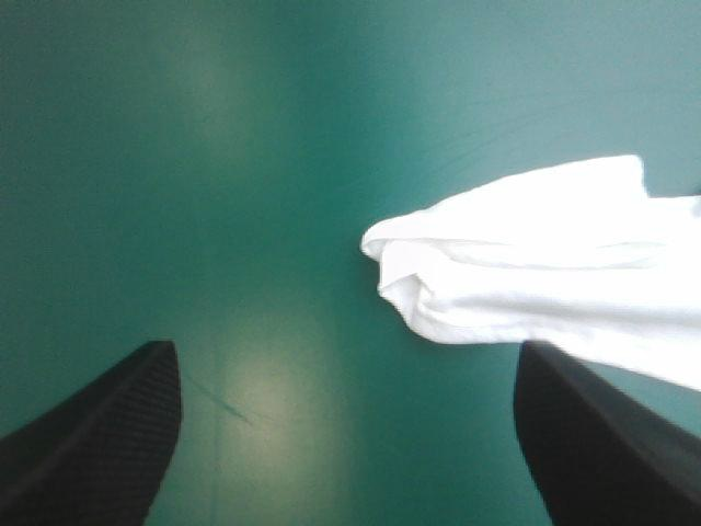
the T-shirt @ (548, 275) side relative to gripper (left/right): Right.
fingers to the T-shirt @ (548, 275) forward along the gripper's axis: 15.7cm.
